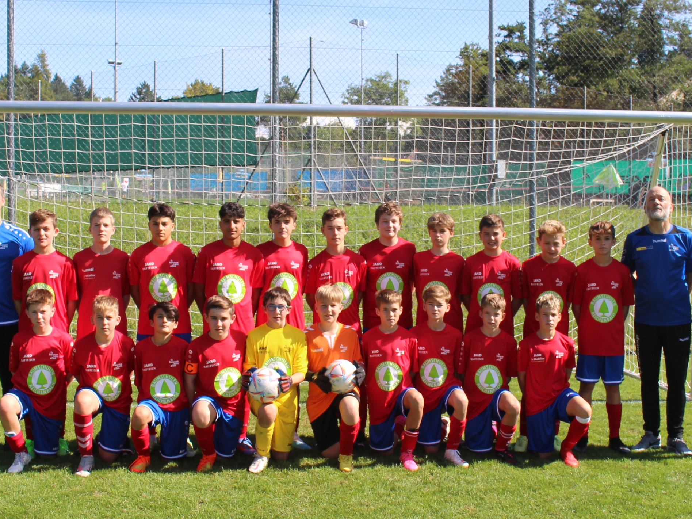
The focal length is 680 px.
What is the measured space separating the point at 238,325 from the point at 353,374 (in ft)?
2.71

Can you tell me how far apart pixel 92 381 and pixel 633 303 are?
3.41m

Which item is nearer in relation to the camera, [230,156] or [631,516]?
[631,516]

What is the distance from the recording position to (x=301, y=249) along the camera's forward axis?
447cm

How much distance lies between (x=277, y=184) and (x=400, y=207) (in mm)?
2106

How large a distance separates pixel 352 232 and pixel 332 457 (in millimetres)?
4165

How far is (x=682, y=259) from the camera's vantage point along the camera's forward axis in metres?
4.52

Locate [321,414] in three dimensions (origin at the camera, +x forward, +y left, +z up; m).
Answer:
(4.05, 0.15, -0.92)

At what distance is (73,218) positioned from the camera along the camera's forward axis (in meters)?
8.53

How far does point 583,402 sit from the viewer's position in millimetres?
4008

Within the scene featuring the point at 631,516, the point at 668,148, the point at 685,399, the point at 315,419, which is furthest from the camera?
the point at 668,148

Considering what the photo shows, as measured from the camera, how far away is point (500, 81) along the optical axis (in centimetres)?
920

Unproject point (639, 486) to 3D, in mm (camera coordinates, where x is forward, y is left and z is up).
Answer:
(3841, -1586, -1232)

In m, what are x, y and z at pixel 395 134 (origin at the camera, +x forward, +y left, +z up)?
(7.07, -0.50, 1.29)

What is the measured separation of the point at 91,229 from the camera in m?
4.18

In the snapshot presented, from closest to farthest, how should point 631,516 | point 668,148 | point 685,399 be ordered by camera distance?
point 631,516
point 685,399
point 668,148

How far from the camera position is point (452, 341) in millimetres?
4166

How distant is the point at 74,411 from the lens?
361cm

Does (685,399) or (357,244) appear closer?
(685,399)

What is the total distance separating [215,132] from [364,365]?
367 cm

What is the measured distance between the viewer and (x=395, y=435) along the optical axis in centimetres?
431

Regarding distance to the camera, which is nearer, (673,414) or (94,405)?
(94,405)

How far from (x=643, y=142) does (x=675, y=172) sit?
0.67m
